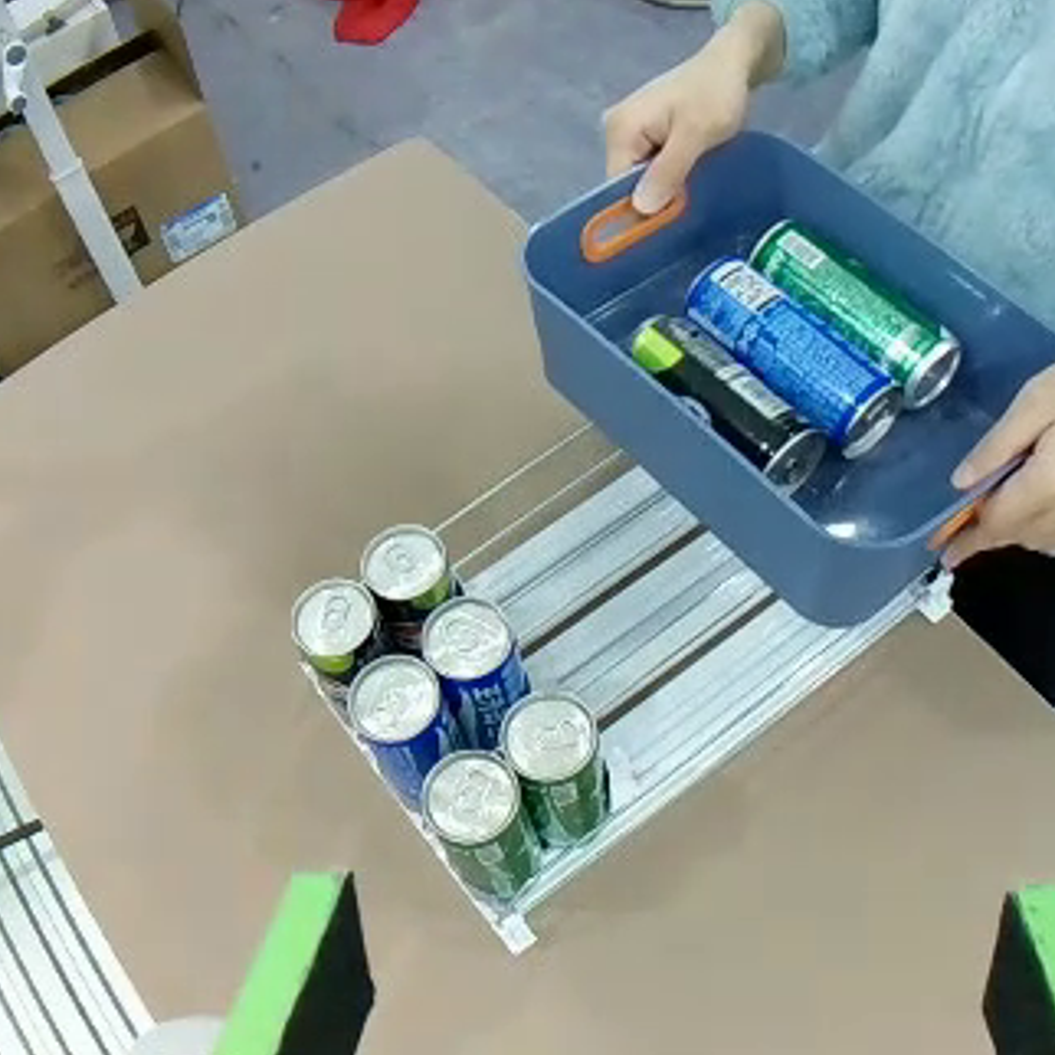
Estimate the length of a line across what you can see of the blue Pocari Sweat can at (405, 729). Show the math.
Physical size ≈ 4.7 cm
Edge pixels: (371, 751), (443, 707)
Size in the image = √((443 - 371)² + (751 - 707)²) = 84 px
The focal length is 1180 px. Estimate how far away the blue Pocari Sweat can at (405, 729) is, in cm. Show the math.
Depth = focal length · physical size / size in the image = 1180 · 4.7 / 84 = 66.0 cm
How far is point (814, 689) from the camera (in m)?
0.783
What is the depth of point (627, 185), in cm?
66.1
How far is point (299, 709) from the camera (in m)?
0.785
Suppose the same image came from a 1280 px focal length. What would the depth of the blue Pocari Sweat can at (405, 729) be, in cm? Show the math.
Depth = focal length · physical size / size in the image = 1280 · 4.7 / 84 = 71.6 cm
